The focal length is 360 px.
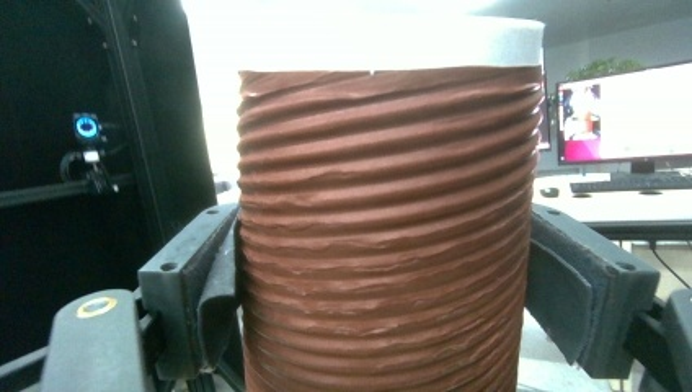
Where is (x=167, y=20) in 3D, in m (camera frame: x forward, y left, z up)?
(1.282, 0.648, 0.639)

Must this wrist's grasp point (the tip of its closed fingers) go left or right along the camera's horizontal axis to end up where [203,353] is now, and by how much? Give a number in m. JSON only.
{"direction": "left", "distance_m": 0.036}

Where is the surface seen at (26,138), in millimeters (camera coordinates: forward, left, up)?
(1111, 1003, 183)

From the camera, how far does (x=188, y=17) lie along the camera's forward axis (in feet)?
4.197

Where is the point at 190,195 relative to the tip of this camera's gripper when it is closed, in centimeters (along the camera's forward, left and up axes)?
(127.1, 61.5, 1.0)

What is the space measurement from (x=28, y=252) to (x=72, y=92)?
0.545 m

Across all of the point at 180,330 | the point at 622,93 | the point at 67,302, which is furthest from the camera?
the point at 622,93

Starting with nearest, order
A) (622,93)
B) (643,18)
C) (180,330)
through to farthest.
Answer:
(180,330) → (622,93) → (643,18)

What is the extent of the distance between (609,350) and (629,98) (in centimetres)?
169.9

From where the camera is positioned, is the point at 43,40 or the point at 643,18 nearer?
the point at 43,40

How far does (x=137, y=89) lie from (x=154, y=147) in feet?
0.722

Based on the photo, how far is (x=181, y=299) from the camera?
6.4 cm

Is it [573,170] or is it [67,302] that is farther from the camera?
[573,170]

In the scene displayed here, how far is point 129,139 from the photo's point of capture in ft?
4.350

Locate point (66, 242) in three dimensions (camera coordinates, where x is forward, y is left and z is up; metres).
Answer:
(1.201, 0.952, -0.158)

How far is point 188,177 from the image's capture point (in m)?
1.371

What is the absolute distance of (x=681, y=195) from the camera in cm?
111.6

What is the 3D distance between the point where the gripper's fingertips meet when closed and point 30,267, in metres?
1.448

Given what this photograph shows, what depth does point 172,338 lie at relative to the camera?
6.6cm

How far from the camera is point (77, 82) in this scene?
47.84 inches

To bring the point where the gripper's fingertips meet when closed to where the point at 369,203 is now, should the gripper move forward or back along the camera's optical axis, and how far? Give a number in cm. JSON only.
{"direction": "back", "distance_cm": 5.2}

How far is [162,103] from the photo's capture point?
4.445 ft

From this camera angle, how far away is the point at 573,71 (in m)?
4.423

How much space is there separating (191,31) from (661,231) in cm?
151.9

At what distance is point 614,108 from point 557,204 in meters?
0.538

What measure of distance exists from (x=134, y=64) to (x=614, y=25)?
16.689 ft

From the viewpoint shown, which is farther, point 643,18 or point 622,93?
point 643,18
